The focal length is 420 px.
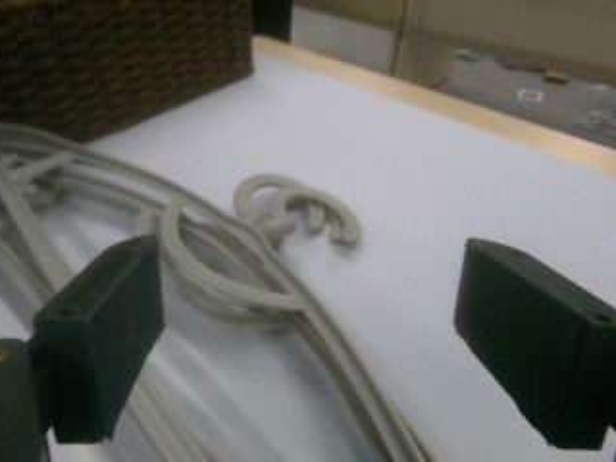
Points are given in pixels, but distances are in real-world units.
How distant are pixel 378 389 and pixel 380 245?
0.118 metres

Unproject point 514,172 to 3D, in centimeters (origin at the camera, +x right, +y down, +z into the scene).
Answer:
(17.0, -4.9, 36.1)

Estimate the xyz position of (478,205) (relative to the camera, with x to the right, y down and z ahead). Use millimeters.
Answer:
(126, -19, 325)

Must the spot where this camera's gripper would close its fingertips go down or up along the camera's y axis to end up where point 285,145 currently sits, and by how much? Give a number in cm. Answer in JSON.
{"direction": "up", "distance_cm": 8.4}

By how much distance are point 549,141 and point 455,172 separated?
149 millimetres

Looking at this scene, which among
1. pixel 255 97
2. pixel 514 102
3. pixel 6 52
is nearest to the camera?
pixel 6 52

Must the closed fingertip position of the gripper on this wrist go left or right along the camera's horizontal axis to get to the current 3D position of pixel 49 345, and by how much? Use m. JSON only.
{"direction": "left", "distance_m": 0.039}

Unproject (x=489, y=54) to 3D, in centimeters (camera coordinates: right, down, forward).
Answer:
(63.9, -62.4, 153.7)

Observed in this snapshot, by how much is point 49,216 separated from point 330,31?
2.575 m

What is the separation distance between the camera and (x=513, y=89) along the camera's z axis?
6.827ft

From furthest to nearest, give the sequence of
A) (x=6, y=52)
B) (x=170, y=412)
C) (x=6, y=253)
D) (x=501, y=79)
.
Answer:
1. (x=501, y=79)
2. (x=6, y=52)
3. (x=6, y=253)
4. (x=170, y=412)

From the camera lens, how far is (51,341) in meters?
0.062

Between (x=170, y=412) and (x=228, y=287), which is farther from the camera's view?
(x=228, y=287)

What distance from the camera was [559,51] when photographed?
4.570 ft

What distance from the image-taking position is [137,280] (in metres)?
0.083

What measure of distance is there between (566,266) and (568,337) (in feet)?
0.785

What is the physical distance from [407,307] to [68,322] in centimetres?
21.2

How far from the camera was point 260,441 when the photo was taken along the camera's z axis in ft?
0.609

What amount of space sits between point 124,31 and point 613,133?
199.5 centimetres

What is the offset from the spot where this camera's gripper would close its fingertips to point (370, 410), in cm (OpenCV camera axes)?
(2.8, 7.1, 7.1)

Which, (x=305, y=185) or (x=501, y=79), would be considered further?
(x=501, y=79)

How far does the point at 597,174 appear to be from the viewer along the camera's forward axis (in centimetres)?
36.3

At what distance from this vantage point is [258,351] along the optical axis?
8.67 inches

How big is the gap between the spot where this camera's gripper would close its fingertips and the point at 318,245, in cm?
17.1

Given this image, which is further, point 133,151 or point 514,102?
point 514,102

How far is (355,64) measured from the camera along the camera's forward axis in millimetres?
2265

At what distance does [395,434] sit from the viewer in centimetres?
17.8
